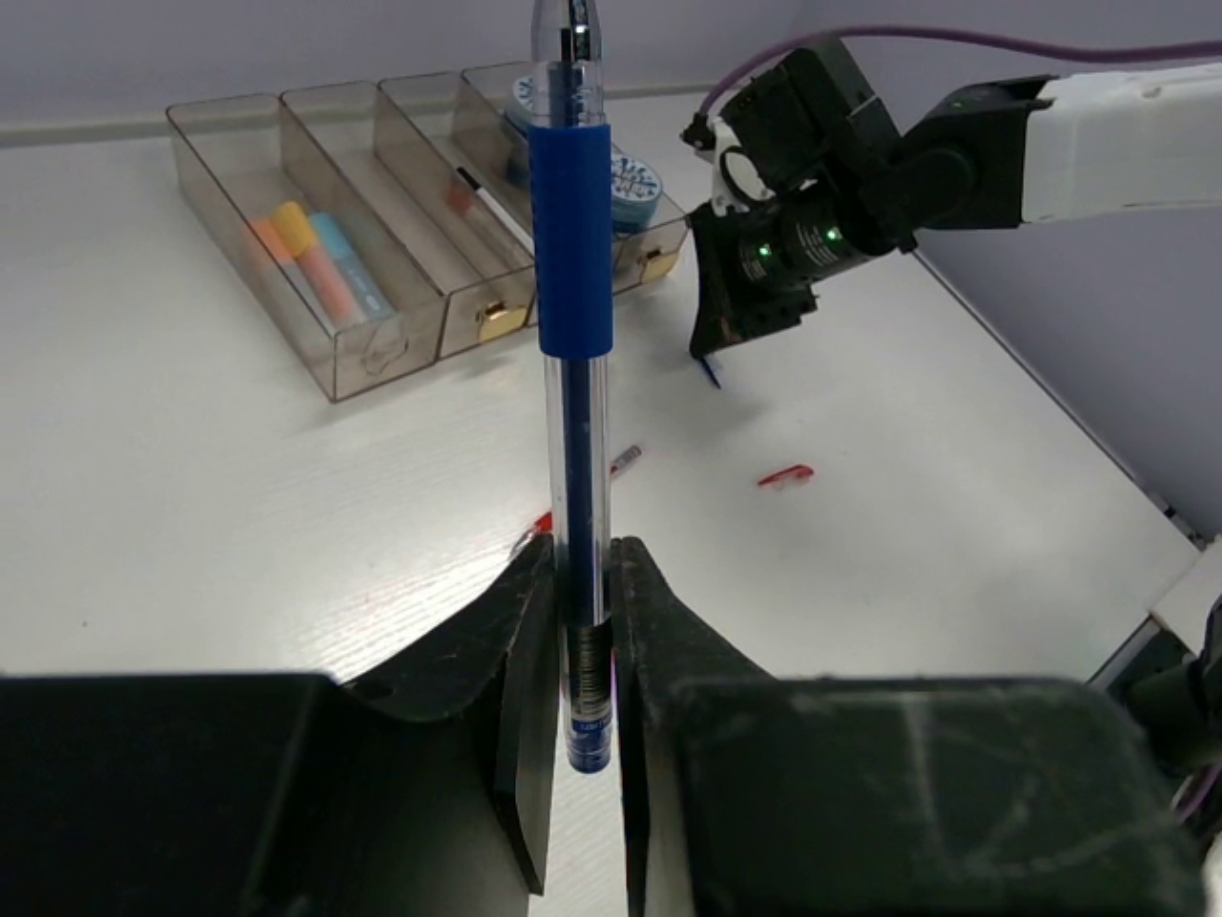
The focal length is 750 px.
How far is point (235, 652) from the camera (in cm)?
37.8
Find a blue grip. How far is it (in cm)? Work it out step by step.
Position in the image: (569, 180)
Edges: (569, 128), (574, 357)
Span in the image = √((574 − 569)² + (357 − 128)²) = 229 px
Physical span ≈ 2.8 cm
Depth = focal length × physical span ÷ span in the image = 750 × 2.8 ÷ 229 = 9.2 cm
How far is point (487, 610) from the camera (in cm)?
10.2
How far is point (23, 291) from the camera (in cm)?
44.9
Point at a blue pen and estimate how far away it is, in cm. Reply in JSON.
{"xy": [569, 134], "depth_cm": 8.6}
